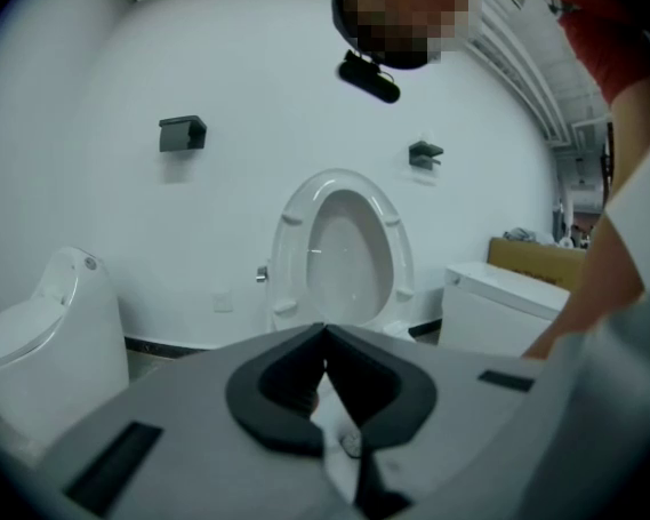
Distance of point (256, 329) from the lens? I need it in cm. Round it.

76 cm

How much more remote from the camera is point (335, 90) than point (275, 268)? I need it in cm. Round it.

24 cm

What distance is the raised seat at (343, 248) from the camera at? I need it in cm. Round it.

44 cm

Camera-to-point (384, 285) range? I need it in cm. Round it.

43 cm

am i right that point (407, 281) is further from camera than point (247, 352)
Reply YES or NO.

YES

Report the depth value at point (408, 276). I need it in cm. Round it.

42 cm

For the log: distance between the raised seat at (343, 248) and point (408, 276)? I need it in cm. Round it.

18 cm

